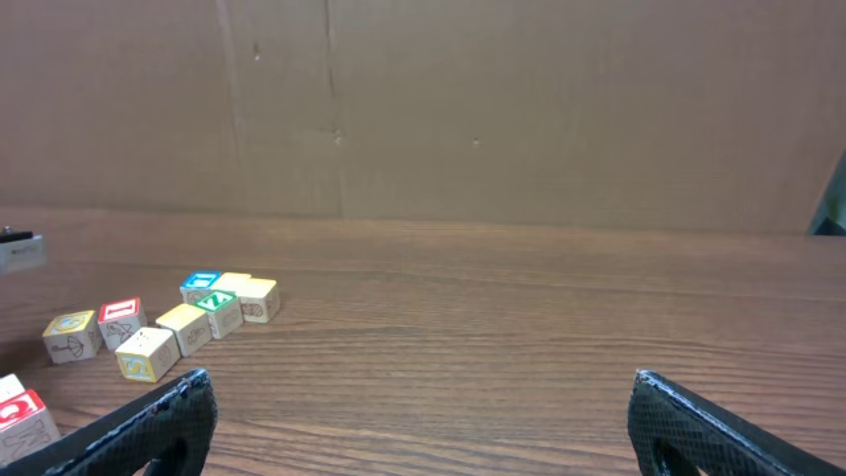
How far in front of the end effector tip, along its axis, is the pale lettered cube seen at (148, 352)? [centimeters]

19.2

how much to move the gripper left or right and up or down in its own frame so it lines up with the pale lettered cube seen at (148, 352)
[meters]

0.213 to the left; 0.150 down

